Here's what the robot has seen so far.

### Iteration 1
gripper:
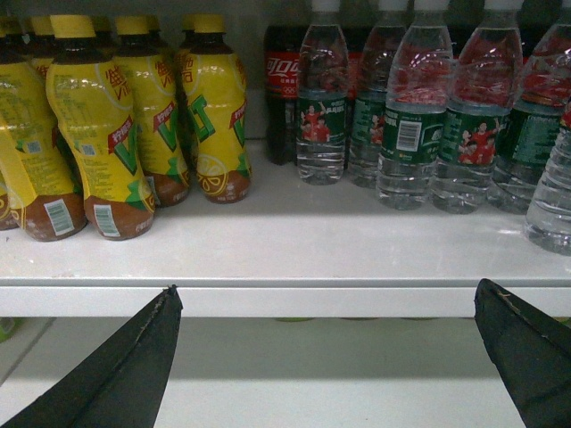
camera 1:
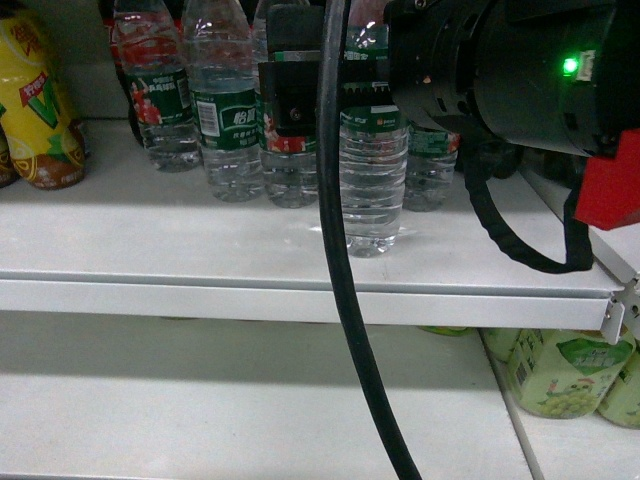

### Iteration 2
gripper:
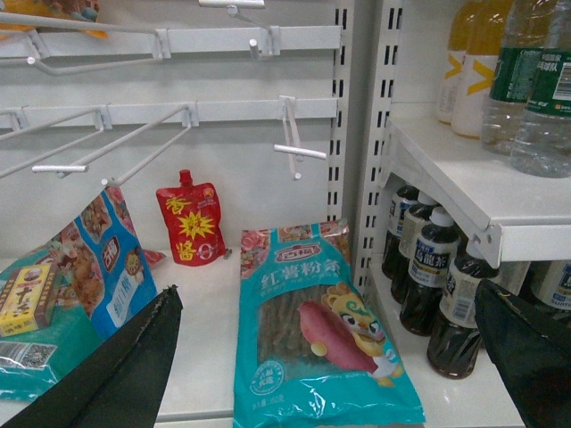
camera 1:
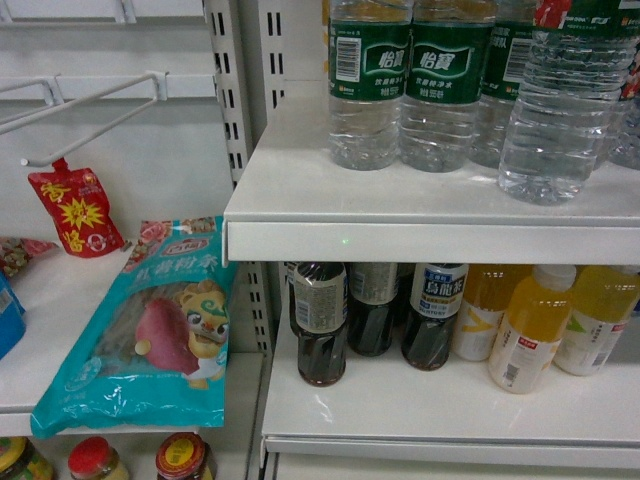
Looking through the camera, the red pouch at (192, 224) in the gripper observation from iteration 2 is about 61.2 centimetres away.
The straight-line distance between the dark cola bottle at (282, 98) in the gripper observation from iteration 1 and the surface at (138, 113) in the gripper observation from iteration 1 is 19.3 centimetres.
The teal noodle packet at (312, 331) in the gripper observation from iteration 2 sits 44.3 centimetres from the camera.
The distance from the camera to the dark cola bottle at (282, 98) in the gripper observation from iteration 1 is 48.4 centimetres.
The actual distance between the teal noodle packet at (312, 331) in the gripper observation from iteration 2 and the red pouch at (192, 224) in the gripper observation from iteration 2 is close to 29.1 centimetres.
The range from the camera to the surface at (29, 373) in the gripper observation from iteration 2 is 38.9 centimetres.
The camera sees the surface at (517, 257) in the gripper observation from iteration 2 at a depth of 28.5 centimetres.
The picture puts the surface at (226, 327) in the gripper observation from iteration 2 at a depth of 51.2 centimetres.
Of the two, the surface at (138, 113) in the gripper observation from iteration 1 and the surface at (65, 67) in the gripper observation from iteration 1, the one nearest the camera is the surface at (65, 67) in the gripper observation from iteration 1.
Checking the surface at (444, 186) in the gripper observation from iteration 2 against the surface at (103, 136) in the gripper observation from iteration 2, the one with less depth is the surface at (444, 186) in the gripper observation from iteration 2.
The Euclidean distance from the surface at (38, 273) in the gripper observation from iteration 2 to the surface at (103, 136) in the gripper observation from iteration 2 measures 23.1 centimetres.
